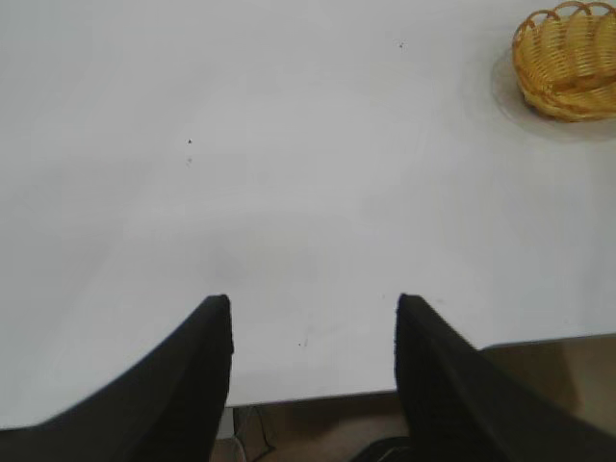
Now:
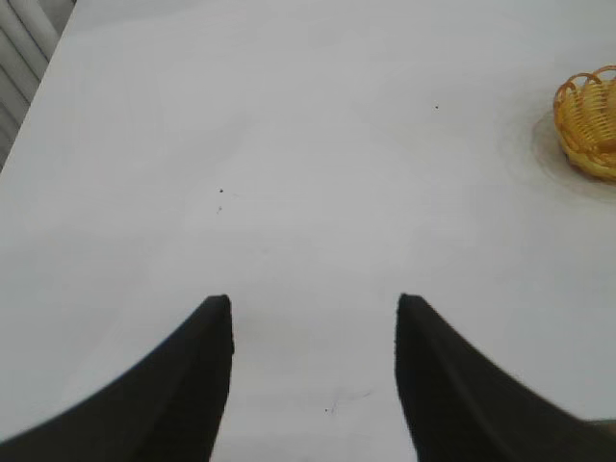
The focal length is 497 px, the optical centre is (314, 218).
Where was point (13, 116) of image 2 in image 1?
out of view
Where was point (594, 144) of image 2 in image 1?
[549, 83]
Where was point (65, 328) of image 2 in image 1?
[48, 282]
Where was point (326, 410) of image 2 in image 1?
[299, 344]
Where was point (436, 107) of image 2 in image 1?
[400, 46]
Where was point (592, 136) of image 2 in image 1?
[548, 74]
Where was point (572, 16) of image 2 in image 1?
out of view
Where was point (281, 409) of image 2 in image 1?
[258, 346]
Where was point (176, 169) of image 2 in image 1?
[142, 119]
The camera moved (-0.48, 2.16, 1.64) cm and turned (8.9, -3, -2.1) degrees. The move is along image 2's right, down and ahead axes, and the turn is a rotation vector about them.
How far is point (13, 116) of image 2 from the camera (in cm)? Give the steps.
Same point in image 1: out of view, so can't triangulate
Depth by eye ≈ 66.0 cm
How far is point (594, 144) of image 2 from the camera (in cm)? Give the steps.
Same point in image 1: (549, 83)
Lens distortion: small
Corrected for the turn = (549, 83) rotated by (-8.9, 3, 2.1) degrees = (578, 170)
Disparity in y = 170 - 144 = 26 px
Pixels from centre = 170 - 218 = -48 px
Depth = (focal length * move down - pixels from centre * move ahead) / disparity = (497 * 2.16 - (-48) * 1.64) / 26 = (1073.52 - (-78.72)) / 26 = 1152.24 / 26 = 44.3 cm
